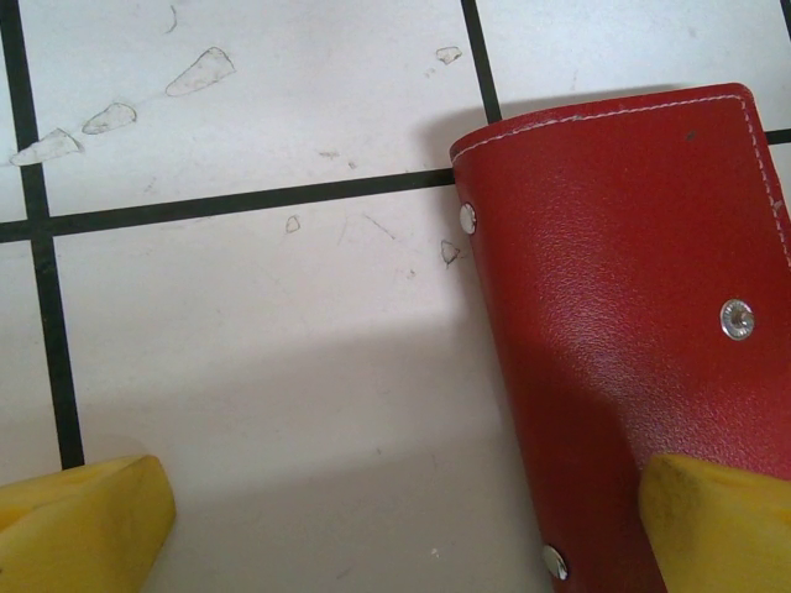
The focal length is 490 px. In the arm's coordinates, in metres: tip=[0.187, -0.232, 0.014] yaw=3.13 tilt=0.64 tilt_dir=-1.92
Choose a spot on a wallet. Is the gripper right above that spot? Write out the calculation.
Wallet: at (624, 221)
Going straight down, the gripper lands at: (389, 467)
Error right in the picture ≈ 0.044 m
Error up in the picture ≈ 0.051 m
Picture right, in the arm's axes = (cos(yaw), sin(yaw)) = (cos(3.13), sin(3.13)) = (-1.000, 0.012)
Picture up, in the arm's axes = (-sin(yaw), cos(yaw)) = (-0.012, -1.000)
Move = error right * picture right + error up * picture up = 0.044 * (-1.000, 0.012) + 0.051 * (-0.012, -1.000) = (-0.045, -0.050) m
Goal = tip + move = (0.187, -0.232) + (-0.045, -0.050) = (0.142, -0.282) m
Distance to move = sqrt((-0.045)^2 + (-0.050)^2) = 0.067 m
Lined up (within 0.02 m)? 0.067 >= 0.02, so no
